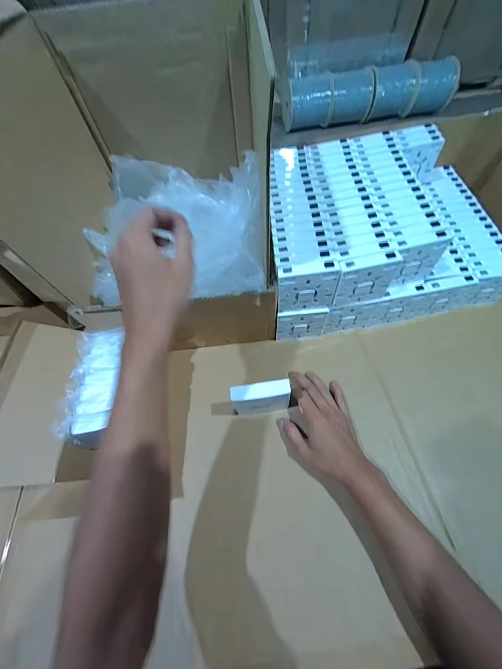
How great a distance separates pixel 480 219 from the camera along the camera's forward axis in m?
0.509

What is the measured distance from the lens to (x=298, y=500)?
411 mm

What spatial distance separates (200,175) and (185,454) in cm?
50.3

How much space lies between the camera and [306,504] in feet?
1.337

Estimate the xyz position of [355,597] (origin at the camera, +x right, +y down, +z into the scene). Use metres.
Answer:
(0.134, 0.337, 0.338)

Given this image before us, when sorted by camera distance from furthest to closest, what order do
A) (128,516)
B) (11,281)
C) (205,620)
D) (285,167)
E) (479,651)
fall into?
(285,167) → (11,281) → (205,620) → (479,651) → (128,516)

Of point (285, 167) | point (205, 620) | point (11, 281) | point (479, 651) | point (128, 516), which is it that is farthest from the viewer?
point (285, 167)

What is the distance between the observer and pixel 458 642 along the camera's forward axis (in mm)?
260

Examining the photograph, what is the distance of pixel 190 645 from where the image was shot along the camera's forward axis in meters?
0.305

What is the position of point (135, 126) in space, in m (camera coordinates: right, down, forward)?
(-0.195, -0.349, 0.443)

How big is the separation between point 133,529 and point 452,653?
1.112 ft

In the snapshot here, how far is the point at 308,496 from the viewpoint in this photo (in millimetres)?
415

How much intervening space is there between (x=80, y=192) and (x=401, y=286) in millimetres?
566

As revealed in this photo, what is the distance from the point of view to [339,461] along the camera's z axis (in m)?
0.351

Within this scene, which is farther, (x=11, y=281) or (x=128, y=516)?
(x=11, y=281)

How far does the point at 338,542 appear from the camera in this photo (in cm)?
37.5

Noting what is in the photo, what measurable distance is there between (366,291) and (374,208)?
133 mm

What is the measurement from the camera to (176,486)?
15.29 inches

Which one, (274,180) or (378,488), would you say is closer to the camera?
(378,488)

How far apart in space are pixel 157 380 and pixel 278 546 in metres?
0.327

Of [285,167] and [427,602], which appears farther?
[285,167]

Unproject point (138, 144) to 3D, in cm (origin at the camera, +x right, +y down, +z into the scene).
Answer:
(-19.7, -33.4, 46.2)

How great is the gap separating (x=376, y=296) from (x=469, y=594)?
0.367 m
